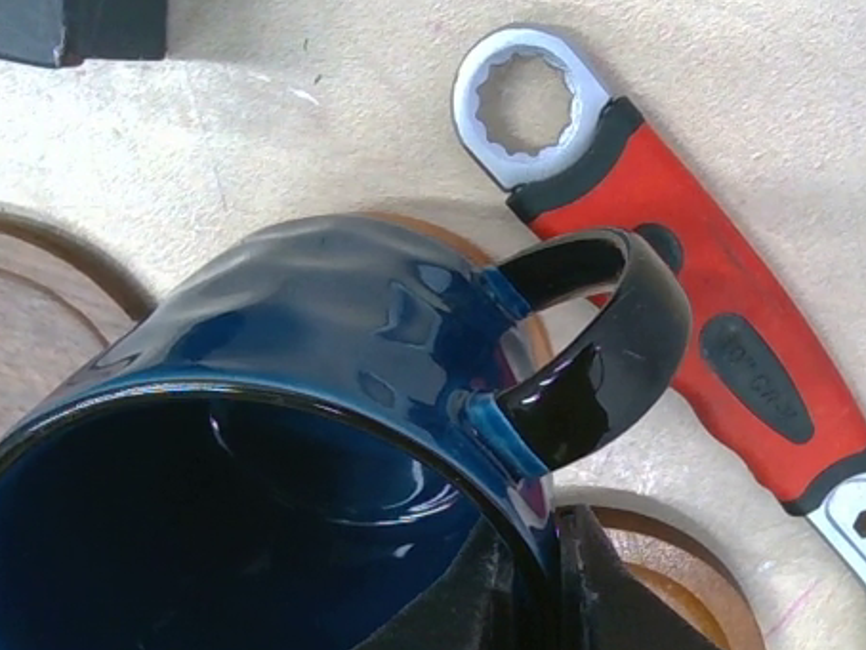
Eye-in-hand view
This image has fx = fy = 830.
If the navy cup near [258, 441] swapped spots with whatever lies at the centre of the frame, would the centre item head left or right? left
Which side of the wrench near [742, 370] is its near side to the gripper, left or right, as the camera sees it? left
Scanning the image right to left, which of the navy cup near [258, 441] or the wrench near [742, 370] would the arm reach last? the navy cup
